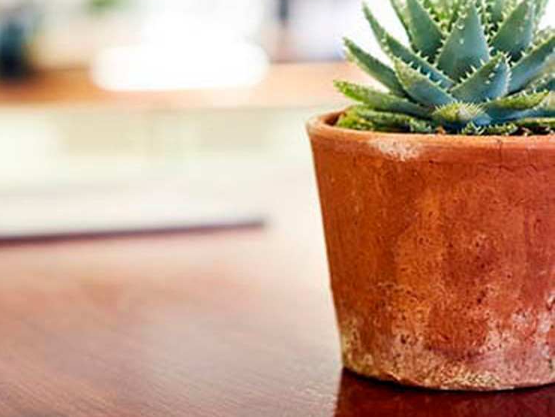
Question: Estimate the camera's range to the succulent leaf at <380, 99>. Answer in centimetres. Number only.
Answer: 96.1

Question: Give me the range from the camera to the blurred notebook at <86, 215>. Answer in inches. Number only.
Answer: 54.4

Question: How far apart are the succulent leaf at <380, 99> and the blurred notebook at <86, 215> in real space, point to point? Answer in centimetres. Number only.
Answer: 45.1

